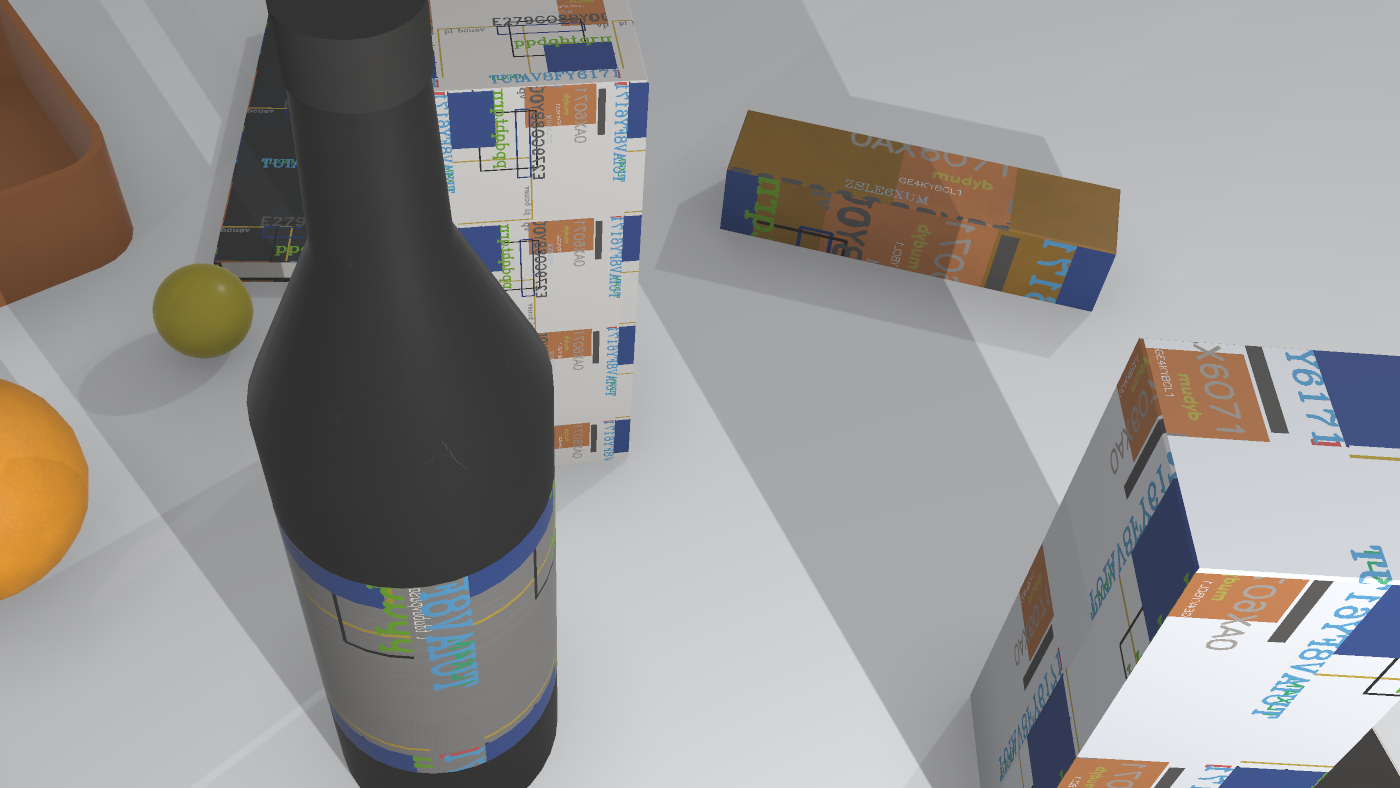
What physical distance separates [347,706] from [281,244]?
0.27 metres

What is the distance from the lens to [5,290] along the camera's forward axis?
59.5cm

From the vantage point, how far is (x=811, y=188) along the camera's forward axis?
0.63 m

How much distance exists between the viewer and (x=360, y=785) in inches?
18.56

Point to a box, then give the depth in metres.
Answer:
(921,210), 0.626 metres

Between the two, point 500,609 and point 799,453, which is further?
point 799,453

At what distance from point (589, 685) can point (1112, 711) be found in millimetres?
205

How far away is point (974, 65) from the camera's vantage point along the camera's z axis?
76.3 centimetres

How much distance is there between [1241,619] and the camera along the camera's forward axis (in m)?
0.33

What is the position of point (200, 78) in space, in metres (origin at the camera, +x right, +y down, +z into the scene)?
(-0.255, -0.161, 0.707)

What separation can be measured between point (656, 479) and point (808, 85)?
0.905 ft

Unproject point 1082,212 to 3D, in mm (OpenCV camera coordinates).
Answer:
(175, -83, 632)

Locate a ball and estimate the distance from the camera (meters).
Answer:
(202, 310), 0.561 meters

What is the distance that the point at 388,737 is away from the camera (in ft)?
1.38

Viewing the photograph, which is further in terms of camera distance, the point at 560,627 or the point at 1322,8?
the point at 1322,8

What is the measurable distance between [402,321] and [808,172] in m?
0.36

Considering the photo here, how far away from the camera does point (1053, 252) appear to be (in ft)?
2.05

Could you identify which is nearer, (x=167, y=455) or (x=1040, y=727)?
(x=1040, y=727)

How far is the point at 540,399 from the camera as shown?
344 mm
